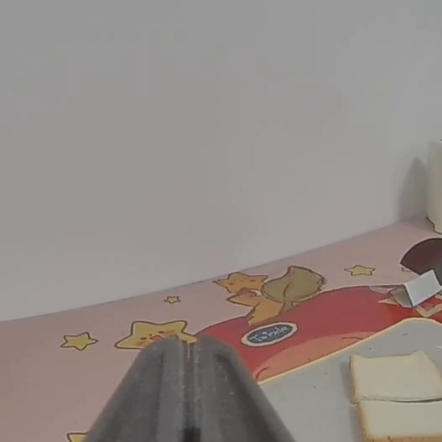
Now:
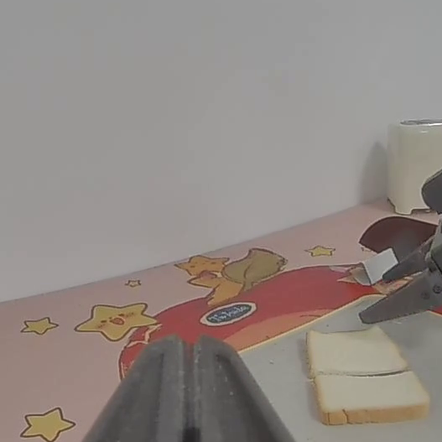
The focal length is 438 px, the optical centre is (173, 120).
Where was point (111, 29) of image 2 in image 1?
[155, 45]
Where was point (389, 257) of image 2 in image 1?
[431, 279]
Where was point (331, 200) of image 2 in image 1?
[370, 217]
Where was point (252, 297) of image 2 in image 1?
[293, 317]
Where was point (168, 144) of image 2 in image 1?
[209, 160]
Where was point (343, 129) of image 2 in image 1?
[383, 146]
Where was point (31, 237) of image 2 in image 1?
[71, 252]
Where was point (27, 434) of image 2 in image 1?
out of view
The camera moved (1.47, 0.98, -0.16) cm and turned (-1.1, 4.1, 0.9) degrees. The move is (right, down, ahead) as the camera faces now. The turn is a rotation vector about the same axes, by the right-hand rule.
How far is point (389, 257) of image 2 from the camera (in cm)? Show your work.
Match in image 1: (431, 279)
Lens distortion: too large to triangulate
Estimated depth ≈ 46.4 cm
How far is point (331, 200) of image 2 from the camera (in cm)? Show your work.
Match in image 1: (370, 217)
Lens distortion: too large to triangulate
Estimated depth ≈ 77.0 cm
